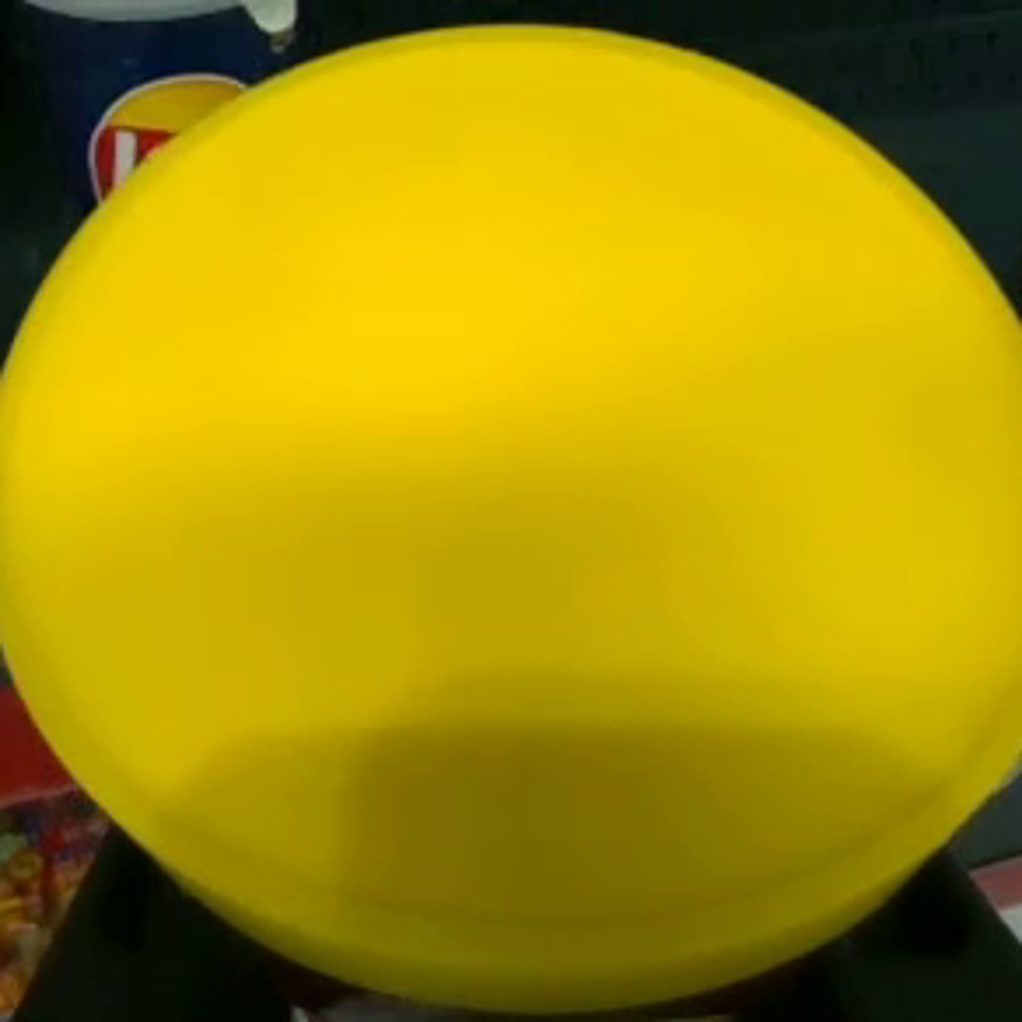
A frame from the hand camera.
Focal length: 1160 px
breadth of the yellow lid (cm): 6
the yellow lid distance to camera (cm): 6
